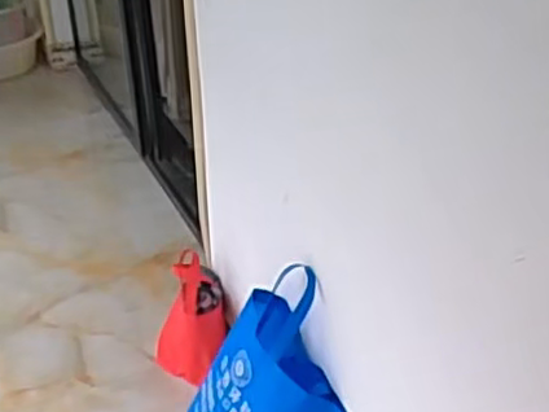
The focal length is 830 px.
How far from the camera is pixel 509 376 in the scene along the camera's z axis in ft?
3.043

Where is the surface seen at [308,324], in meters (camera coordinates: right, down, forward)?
(0.059, 0.202, 1.413)

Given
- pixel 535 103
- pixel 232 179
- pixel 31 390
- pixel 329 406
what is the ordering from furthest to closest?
pixel 31 390 > pixel 232 179 > pixel 329 406 > pixel 535 103

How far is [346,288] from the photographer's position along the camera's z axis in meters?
1.288

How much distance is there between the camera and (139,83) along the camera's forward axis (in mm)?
2560

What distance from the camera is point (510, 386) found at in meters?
0.931

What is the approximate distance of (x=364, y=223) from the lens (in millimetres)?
1166

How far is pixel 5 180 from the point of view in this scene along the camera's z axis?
8.541ft

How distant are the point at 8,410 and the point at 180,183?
3.150ft

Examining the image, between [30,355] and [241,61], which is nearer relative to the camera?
[241,61]

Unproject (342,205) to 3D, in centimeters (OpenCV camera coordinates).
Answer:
(10.0, -0.1, 121.5)

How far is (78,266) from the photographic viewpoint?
2.181m

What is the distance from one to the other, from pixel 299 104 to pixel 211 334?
26.89 inches

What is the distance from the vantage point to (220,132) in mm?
1653

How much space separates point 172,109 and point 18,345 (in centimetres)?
96.4

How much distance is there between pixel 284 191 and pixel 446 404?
1.576 ft

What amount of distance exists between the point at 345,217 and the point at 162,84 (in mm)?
1519

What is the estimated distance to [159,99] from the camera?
2584mm

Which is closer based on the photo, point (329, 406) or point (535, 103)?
point (535, 103)

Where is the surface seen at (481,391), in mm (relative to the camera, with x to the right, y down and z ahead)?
(257, 231, 1004)

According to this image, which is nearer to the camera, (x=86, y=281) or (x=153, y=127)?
(x=86, y=281)

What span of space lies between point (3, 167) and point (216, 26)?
143.3 cm

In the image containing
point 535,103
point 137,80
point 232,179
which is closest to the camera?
point 535,103
